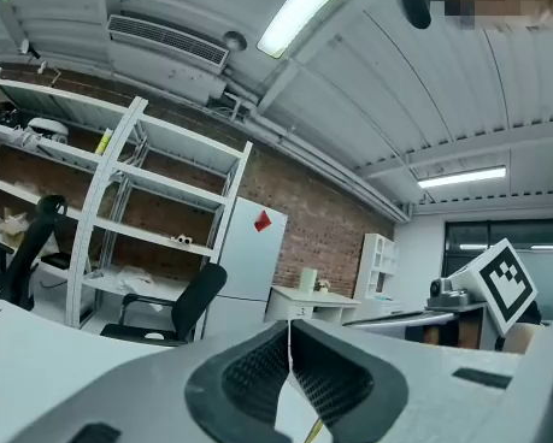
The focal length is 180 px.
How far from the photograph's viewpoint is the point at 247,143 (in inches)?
60.28

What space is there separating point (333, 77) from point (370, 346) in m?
2.150

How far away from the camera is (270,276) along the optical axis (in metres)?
1.619

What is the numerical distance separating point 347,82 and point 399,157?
3.800 feet

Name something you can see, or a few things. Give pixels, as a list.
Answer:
- thin spoon (309, 438)

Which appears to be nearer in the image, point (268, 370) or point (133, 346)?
point (268, 370)

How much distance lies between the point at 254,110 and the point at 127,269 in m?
2.028

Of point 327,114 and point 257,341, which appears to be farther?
point 327,114

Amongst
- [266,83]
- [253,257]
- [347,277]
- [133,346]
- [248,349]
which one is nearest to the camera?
[248,349]

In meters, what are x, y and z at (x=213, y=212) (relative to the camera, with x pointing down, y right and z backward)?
(-0.103, -0.690, -1.961)

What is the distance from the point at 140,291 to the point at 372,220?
377.5 centimetres

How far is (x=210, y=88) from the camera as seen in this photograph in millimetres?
1611

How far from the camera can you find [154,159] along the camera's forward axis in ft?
5.570

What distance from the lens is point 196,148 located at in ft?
4.986

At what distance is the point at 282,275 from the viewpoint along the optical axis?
2.377 metres

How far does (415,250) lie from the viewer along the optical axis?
324.3 centimetres

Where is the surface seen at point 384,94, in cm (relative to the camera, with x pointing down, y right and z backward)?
(-131.8, 108.7, -148.1)

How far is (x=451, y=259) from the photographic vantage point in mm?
2754
